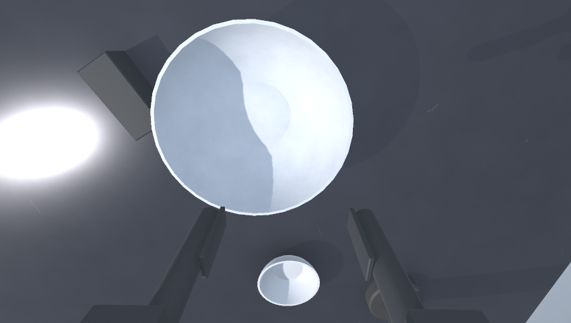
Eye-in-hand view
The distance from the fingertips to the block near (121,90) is 225 millimetres.
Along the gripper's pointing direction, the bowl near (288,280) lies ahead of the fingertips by 184 millimetres.
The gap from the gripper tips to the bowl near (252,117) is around 185 millimetres.
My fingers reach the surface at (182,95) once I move 107 millimetres left, 45 millimetres up and 146 millimetres forward.
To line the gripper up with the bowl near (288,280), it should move 2 millimetres right and 251 millimetres down.
